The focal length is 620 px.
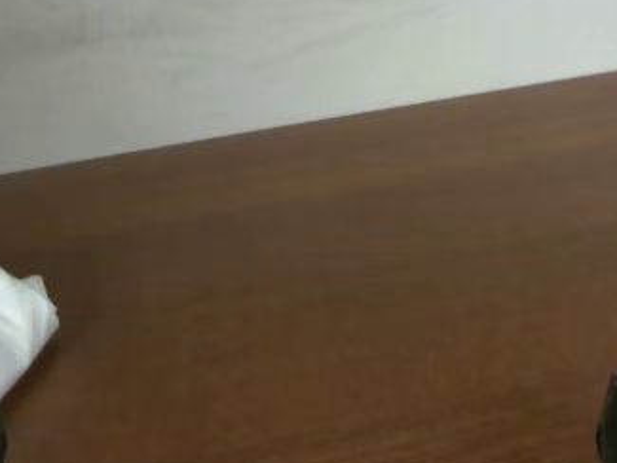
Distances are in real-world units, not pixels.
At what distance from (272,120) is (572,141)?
0.927 feet

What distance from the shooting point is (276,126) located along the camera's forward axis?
2.050 ft

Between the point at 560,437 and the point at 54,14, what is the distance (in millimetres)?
521

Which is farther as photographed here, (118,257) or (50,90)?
(50,90)

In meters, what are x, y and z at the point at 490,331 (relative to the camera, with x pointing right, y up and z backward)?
(0.101, -0.055, -0.345)

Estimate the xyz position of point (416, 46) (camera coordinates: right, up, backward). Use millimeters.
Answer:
(106, 182, -596)

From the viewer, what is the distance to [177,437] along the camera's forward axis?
1.029ft

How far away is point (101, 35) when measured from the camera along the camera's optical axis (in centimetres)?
55.9

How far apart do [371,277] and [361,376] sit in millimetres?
84

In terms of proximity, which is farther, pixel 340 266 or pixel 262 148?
pixel 262 148

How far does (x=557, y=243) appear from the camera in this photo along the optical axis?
400mm

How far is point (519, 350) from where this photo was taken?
1.084 feet

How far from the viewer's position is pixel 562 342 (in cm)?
33.0

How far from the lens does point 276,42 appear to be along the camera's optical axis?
0.579m

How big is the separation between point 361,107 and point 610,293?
33.5 centimetres

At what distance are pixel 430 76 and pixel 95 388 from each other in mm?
434

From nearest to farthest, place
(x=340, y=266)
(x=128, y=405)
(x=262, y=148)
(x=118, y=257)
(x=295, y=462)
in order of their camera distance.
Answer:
1. (x=295, y=462)
2. (x=128, y=405)
3. (x=340, y=266)
4. (x=118, y=257)
5. (x=262, y=148)

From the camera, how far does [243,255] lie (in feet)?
1.438

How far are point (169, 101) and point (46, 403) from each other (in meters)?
0.339

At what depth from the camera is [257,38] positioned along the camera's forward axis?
57.6 cm

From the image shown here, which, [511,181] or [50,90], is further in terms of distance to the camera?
[50,90]

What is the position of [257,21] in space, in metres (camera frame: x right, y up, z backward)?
(-0.048, 0.197, -0.568)

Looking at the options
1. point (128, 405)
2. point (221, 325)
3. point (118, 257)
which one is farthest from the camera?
point (118, 257)
